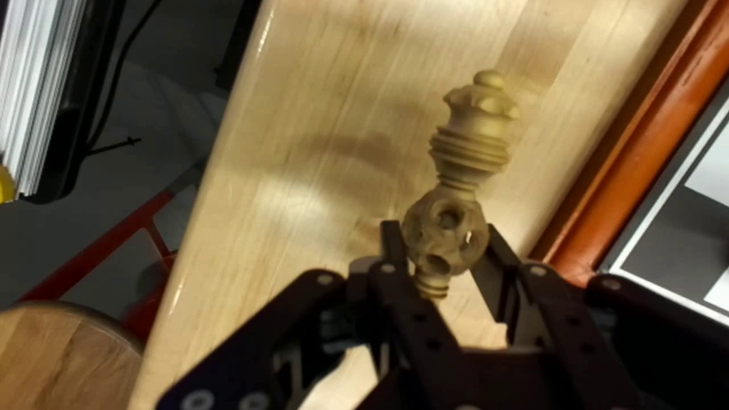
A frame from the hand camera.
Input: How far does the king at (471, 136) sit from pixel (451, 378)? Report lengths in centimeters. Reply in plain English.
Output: They're about 8.1 cm apart.
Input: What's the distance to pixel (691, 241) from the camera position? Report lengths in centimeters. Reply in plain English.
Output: The depth is 17.4 cm.
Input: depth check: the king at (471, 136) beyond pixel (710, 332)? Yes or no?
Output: yes
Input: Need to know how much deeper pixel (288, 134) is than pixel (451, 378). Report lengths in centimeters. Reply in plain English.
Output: Pixel (288, 134) is farther by 10.7 cm.
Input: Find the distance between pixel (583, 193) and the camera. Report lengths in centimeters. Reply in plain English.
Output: Looks like 17.5 cm.
